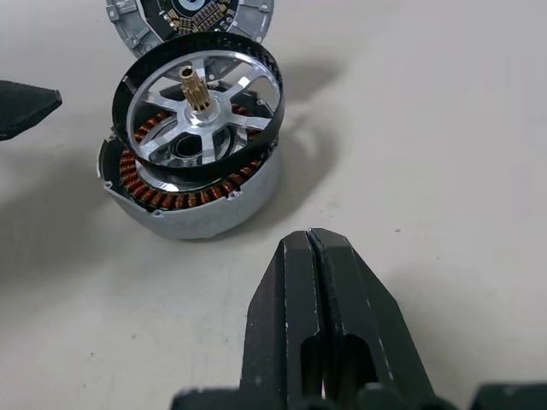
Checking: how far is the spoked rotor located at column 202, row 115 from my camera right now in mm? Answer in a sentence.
I'd estimate 166 millimeters.

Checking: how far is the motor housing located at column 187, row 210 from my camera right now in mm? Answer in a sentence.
I'd estimate 151 millimeters.

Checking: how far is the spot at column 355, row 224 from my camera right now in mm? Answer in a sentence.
I'd estimate 170 millimeters.

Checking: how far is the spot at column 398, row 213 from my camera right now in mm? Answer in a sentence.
I'd estimate 171 millimeters.

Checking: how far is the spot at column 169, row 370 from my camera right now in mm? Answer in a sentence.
I'd estimate 144 millimeters.

